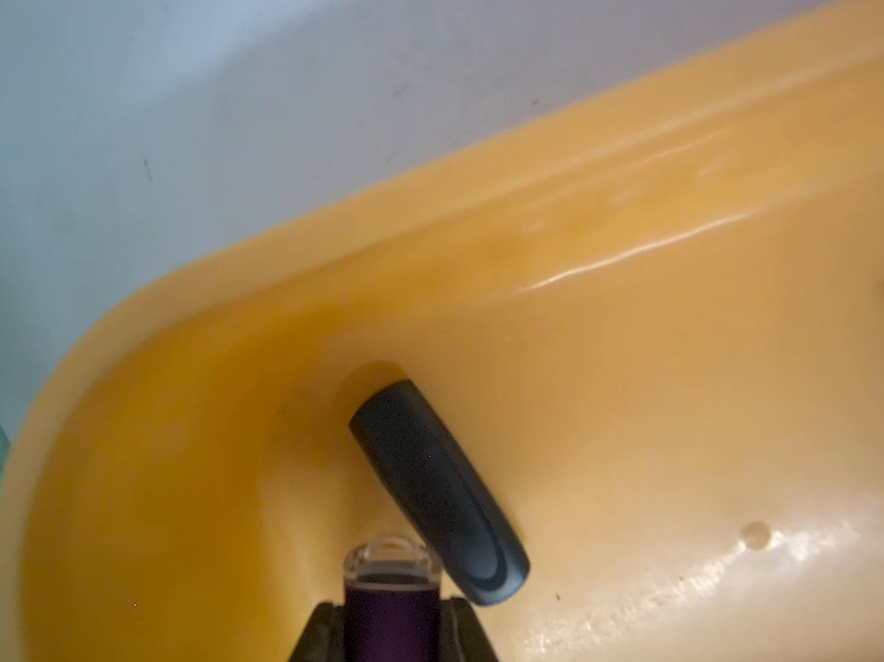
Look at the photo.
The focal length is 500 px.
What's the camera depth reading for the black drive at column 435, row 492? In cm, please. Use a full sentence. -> The depth of the black drive at column 435, row 492 is 11.5cm.
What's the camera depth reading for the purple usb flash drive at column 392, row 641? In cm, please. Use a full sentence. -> The depth of the purple usb flash drive at column 392, row 641 is 8.0cm.
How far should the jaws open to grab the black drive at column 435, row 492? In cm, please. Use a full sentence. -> To fit around the black drive at column 435, row 492, the fingers should spread 1.9cm.
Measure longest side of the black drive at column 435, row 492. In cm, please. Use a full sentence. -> Judging from the image, the black drive at column 435, row 492 is about 5.3cm long.
